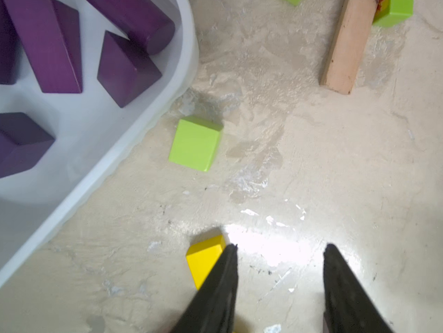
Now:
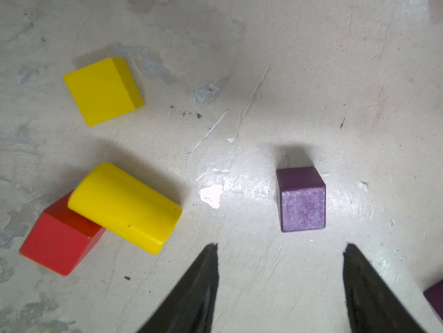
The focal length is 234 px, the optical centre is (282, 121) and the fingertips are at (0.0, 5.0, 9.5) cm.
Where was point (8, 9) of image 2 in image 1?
[150, 203]
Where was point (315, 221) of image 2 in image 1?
out of view
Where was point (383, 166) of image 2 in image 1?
[405, 309]
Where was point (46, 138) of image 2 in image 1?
[158, 289]
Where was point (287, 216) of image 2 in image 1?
out of view
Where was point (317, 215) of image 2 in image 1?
out of view
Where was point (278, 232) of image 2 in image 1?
out of view
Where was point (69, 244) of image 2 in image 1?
out of view
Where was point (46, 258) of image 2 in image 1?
out of view
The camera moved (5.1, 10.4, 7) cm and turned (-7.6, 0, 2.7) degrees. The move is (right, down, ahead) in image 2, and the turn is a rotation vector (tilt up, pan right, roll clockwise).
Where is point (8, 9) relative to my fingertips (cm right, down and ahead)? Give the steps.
Same point in image 1: (150, 203)
Lens distortion: small, but non-square pixels can throw off triangulation
Depth ≈ 13.5 cm
Right of the camera ≈ -15.9 cm
Down from the camera ≈ -6.1 cm
Offset = (right, down, depth) − fingertips = (-15.9, -6.1, 13.5) − (0.0, 5.0, 9.5) = (-15.9, -11.1, 4.0) cm
Would the fingertips close on that exact spot? no
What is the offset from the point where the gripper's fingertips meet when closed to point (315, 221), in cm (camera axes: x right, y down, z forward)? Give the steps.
Same point in image 1: out of view, so can't triangulate
Depth ≈ 15.1 cm
Right of the camera ≈ 2.2 cm
Down from the camera ≈ 6.0 cm
Offset = (right, down, depth) − fingertips = (2.2, 6.0, 15.1) − (0.0, 5.0, 9.5) = (2.2, 1.0, 5.6) cm
Would the fingertips close on that exact spot? no
